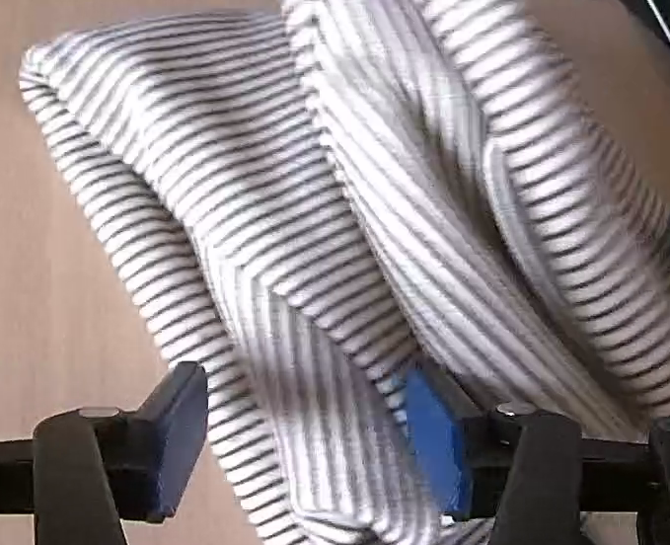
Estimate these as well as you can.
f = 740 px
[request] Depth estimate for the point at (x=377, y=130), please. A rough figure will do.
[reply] 0.14 metres
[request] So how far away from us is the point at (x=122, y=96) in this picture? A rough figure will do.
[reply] 0.15 metres
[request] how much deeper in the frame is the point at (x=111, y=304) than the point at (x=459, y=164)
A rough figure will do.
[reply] 0.03 metres
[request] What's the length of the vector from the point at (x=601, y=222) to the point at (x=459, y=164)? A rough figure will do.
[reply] 0.03 metres
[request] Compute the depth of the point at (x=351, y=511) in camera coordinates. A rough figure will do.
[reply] 0.13 metres
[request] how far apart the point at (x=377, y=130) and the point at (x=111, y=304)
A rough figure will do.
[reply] 0.08 metres
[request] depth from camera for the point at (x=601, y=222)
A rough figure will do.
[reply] 0.13 metres
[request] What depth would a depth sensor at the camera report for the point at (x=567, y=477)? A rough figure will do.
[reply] 0.08 metres
